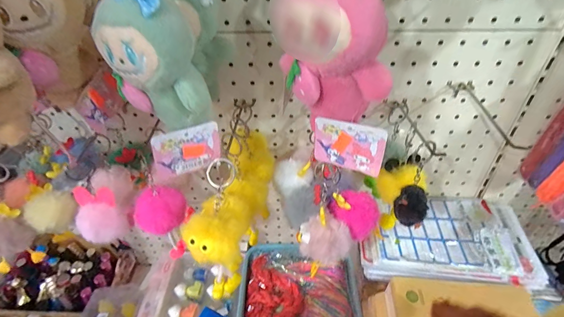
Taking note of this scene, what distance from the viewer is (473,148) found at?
17.72 inches

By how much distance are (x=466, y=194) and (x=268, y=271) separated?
0.364 meters

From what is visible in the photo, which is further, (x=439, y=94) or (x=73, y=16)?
(x=439, y=94)

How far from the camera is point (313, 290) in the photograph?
567mm

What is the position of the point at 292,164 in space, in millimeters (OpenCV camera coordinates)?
(14, 8, 412)

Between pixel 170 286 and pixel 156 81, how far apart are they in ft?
1.426

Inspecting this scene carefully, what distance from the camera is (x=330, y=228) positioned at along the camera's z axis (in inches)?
13.51

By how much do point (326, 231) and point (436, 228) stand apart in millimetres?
225

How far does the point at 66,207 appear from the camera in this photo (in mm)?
388

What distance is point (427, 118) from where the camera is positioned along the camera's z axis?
42.2cm

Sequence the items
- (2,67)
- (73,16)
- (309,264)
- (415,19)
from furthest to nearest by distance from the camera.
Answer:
(309,264), (415,19), (73,16), (2,67)

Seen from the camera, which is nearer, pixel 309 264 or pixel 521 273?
pixel 521 273

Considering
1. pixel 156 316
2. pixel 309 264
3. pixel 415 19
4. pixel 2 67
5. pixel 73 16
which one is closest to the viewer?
pixel 2 67

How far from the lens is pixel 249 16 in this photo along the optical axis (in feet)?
1.164

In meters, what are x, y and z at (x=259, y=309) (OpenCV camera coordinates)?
(-0.039, 0.258, 0.534)

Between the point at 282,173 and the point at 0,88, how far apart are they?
28.3 centimetres

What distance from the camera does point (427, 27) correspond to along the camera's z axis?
352 millimetres

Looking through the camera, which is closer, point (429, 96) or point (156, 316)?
point (429, 96)

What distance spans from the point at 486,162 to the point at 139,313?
0.600 meters

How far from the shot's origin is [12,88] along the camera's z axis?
237 millimetres

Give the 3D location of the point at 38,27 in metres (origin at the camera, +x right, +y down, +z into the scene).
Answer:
(-0.203, -0.110, 0.260)

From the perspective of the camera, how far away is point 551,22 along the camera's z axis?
34.2cm

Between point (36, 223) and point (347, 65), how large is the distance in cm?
40.4
